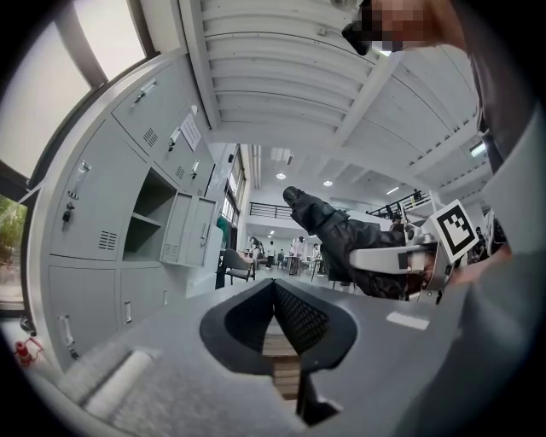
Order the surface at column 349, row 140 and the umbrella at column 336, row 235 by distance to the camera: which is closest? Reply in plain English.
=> The surface at column 349, row 140 and the umbrella at column 336, row 235 differ in depth, and the closer of them is the umbrella at column 336, row 235.
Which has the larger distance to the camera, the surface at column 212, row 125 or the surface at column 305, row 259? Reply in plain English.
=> In this photo, of the surface at column 212, row 125 and the surface at column 305, row 259, the more distant one is the surface at column 305, row 259.
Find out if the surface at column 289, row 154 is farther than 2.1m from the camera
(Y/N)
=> Y
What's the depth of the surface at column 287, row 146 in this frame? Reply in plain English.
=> The depth of the surface at column 287, row 146 is 1.80m.
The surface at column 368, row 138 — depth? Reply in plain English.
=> Seen from the camera, the surface at column 368, row 138 lies at a depth of 1.65m.
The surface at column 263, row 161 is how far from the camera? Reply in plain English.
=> From the lens, the surface at column 263, row 161 is about 5.46m away.
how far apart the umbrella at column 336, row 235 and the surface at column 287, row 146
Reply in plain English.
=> The Euclidean distance from the umbrella at column 336, row 235 to the surface at column 287, row 146 measures 1.96m.
